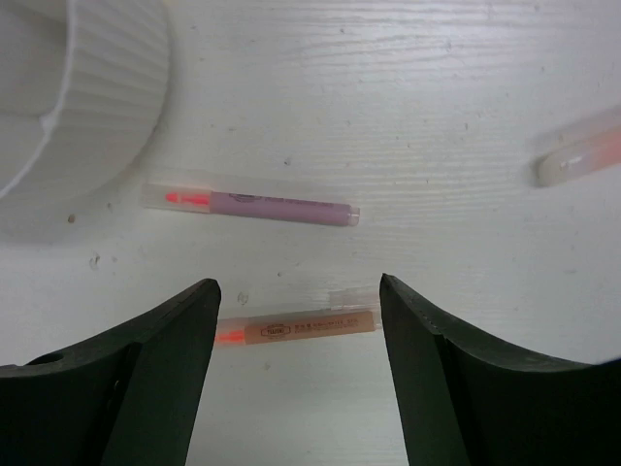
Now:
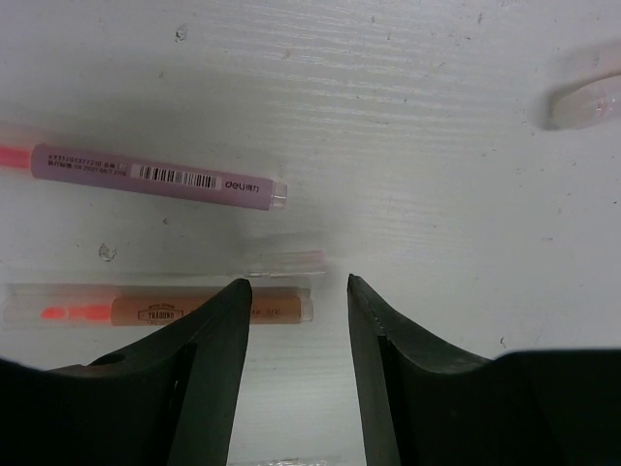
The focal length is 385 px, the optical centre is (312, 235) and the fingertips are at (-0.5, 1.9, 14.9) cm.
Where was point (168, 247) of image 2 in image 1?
[280, 289]
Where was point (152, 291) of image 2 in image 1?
[269, 318]
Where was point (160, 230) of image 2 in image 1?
[275, 281]
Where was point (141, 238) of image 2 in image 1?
[263, 285]
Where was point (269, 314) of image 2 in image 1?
[349, 323]
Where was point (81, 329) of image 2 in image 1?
[225, 349]
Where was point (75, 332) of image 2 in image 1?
[219, 353]
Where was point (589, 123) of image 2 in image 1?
[561, 178]
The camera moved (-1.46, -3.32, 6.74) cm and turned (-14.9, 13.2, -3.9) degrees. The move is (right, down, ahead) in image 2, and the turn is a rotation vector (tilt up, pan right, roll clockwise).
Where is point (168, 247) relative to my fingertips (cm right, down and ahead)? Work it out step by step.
In image 1: (280, 289)
Lens distortion: small
With the camera's turn undone = (280, 289) rotated by (14.9, -13.2, 3.9) degrees = (187, 183)
Disparity in y = 183 - 247 = -64 px
Pixels from centre = 183 - 235 = -52 px
Depth = (focal length · move down - pixels from centre · move ahead) / disparity = (385 · (-3.32) - (-52) · 6.74) / (-64) = (-1278.2 - (-350.48)) / (-64) = -927.72 / (-64) = 14.5 cm
Right of the camera = (x - centre x) · depth / focal length = (168 - 312) · 14.5 / 385 = -5.4 cm
Down from the camera = (y - centre y) · depth / focal length = (247 - 235) · 14.5 / 385 = 0.5 cm
From the fingertips = (right, down, depth) - fingertips = (-5.4, 0.5, 14.5) - (-0.5, 1.9, 14.9) = (-4.9, -1.4, -0.4) cm
Between the fingers? maybe
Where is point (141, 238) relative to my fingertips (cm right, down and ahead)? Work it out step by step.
In image 1: (263, 285)
Lens distortion: small
With the camera's turn undone = (263, 285) rotated by (14.9, -13.2, 3.9) degrees = (168, 177)
Disparity in y = 177 - 238 = -61 px
Pixels from centre = 177 - 235 = -58 px
Depth = (focal length · move down - pixels from centre · move ahead) / disparity = (385 · (-3.32) - (-58) · 6.74) / (-61) = (-1278.2 - (-390.92)) / (-61) = -887.28 / (-61) = 14.5 cm
Right of the camera = (x - centre x) · depth / focal length = (141 - 312) · 14.5 / 385 = -6.4 cm
Down from the camera = (y - centre y) · depth / focal length = (238 - 235) · 14.5 / 385 = 0.1 cm
From the fingertips = (right, down, depth) - fingertips = (-6.4, 0.1, 14.5) - (-0.5, 1.9, 14.9) = (-5.9, -1.8, -0.4) cm
Between the fingers? no
